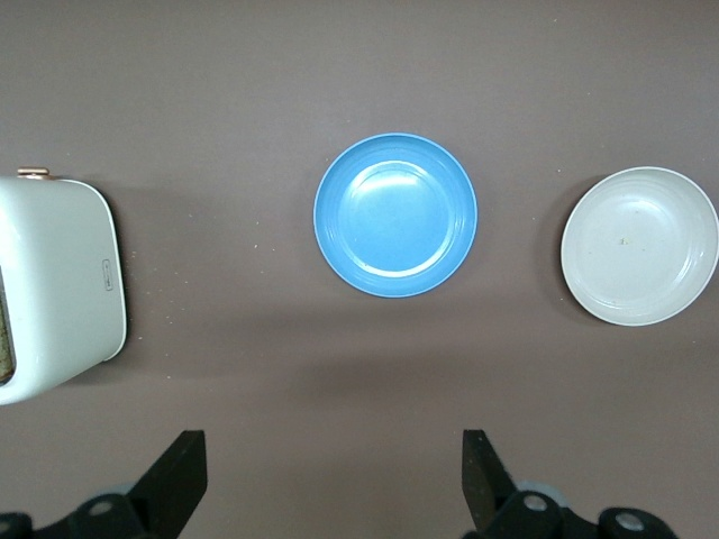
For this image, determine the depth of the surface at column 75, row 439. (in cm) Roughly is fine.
Approximately 59 centimeters
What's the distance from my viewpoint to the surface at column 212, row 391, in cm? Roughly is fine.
Approximately 58 centimeters
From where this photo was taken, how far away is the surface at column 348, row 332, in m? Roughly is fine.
Approximately 0.57 meters
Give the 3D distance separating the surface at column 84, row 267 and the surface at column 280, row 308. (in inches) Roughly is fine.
Approximately 9 inches
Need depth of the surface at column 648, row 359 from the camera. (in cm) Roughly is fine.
Approximately 58 centimeters
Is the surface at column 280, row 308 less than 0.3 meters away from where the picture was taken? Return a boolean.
False
